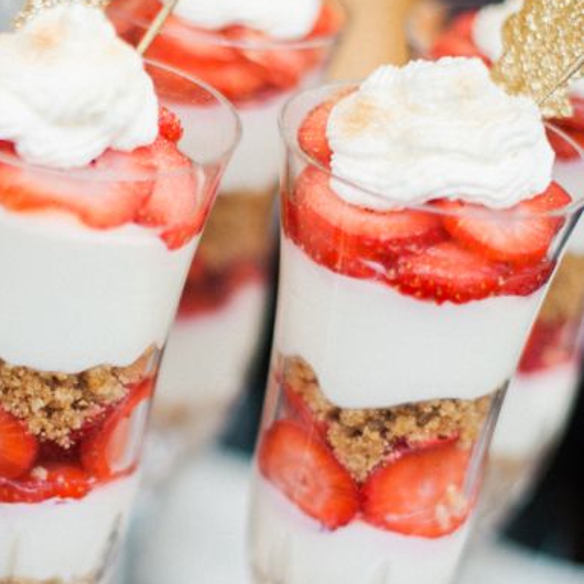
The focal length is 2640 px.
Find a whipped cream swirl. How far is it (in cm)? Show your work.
Position in the image: (437, 137)
Edge pixels: (327, 133), (549, 145)
Size in pixels = √((549 − 327)² + (145 − 133)²) = 222 px
Physical size ≈ 4.4 cm
Depth = focal length × physical size ÷ size in pixels = 2640 × 4.4 ÷ 222 = 52.3 cm
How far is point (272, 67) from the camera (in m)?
0.616
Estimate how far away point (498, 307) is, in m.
0.530
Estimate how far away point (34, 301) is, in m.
0.518
